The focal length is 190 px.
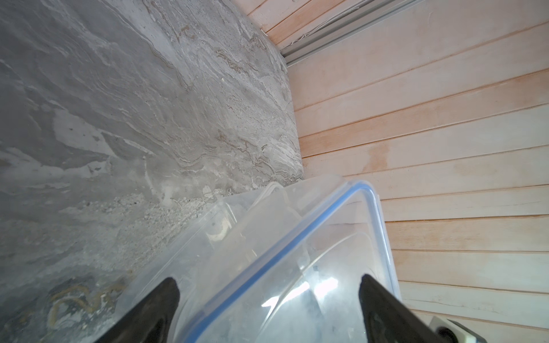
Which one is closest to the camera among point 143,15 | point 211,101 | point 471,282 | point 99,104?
point 99,104

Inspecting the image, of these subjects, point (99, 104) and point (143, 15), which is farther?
point (143, 15)

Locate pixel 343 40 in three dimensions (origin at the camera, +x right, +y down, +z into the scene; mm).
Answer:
(177, -305, 462)

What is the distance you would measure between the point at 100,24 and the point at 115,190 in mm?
118

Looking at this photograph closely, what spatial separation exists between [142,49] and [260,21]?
29.9cm

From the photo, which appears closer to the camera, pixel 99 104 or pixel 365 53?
pixel 99 104

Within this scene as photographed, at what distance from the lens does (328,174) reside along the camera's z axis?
517mm

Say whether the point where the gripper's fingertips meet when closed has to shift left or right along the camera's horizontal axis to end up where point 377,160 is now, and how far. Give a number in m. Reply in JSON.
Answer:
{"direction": "right", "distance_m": 0.260}

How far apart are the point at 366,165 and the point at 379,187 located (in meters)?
0.058

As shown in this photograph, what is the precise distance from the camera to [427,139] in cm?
41.5

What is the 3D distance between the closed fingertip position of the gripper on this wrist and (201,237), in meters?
0.121

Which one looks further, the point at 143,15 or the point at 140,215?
the point at 143,15

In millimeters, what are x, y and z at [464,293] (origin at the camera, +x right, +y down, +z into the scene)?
(420, 238, 413)

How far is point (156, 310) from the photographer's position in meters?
0.074

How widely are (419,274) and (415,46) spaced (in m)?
0.477

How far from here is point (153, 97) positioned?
0.565ft

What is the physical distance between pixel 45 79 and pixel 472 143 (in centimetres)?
60.2

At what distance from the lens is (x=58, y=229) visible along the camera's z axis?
0.112m

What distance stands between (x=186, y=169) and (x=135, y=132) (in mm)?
51

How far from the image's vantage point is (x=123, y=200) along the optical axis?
142mm

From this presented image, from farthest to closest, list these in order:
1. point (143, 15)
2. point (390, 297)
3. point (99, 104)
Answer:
point (143, 15) > point (99, 104) > point (390, 297)

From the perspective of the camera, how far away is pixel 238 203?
9.84 inches

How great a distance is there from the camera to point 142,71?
16.6cm

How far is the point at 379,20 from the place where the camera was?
42.2 centimetres

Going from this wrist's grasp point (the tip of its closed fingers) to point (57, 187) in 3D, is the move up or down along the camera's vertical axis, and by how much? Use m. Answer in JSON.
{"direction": "up", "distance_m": 0.044}

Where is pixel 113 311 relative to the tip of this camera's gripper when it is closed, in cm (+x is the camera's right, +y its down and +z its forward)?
(-10.4, 3.5, 3.2)

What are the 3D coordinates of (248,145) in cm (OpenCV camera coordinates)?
(-3.2, -4.2, 28.9)
